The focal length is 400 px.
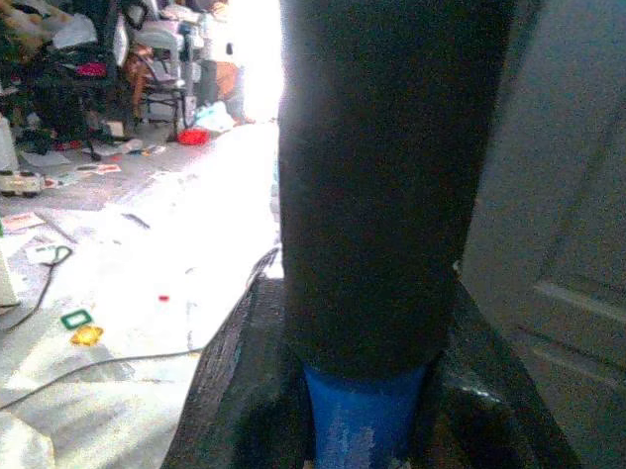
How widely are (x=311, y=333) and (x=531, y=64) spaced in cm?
59.6

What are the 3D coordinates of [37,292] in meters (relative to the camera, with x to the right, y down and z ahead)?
(-0.927, 0.195, 1.348)

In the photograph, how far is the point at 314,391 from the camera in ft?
0.200

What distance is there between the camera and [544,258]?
599 mm

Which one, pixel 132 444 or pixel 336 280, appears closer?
pixel 336 280

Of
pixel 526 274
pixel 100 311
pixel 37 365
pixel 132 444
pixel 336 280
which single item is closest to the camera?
pixel 336 280

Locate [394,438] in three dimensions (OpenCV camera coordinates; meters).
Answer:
(0.013, 0.033, 0.065)

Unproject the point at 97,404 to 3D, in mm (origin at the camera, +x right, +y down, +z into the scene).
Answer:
(-545, 430, 1018)

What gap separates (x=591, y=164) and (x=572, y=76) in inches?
4.62

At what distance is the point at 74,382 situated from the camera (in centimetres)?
106.5

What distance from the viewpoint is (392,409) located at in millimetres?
62

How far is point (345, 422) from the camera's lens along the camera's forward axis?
0.204 feet

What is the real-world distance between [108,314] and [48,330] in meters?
0.167

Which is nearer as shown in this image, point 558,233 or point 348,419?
point 348,419

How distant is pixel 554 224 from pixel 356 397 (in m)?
0.619

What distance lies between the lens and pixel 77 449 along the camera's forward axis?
91.6cm

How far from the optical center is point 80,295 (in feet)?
4.473

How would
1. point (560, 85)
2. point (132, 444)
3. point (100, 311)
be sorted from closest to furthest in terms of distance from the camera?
point (560, 85) → point (132, 444) → point (100, 311)

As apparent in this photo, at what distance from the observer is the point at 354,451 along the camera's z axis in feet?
0.214

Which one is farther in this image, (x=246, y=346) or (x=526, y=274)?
(x=526, y=274)

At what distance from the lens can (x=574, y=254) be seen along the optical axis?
575 mm

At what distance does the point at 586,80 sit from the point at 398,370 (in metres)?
0.589
